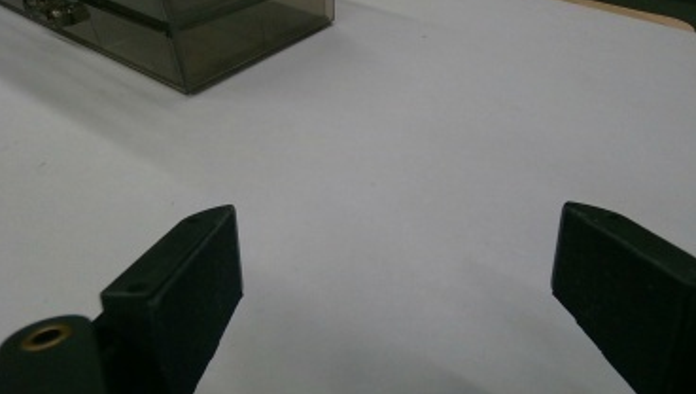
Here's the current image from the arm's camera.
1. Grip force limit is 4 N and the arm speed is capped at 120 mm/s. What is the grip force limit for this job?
The grip force limit is 4 N.
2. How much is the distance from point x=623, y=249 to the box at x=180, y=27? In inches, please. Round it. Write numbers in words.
eight inches
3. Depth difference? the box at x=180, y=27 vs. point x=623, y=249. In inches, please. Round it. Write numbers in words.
five inches
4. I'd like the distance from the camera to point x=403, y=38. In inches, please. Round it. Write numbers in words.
eleven inches
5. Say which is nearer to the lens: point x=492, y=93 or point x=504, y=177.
point x=504, y=177
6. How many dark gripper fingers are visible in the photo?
There are two dark gripper fingers visible.
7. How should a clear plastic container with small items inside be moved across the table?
Gently, keeping it level.
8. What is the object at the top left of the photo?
It is a see-through, smoky-tinted box.
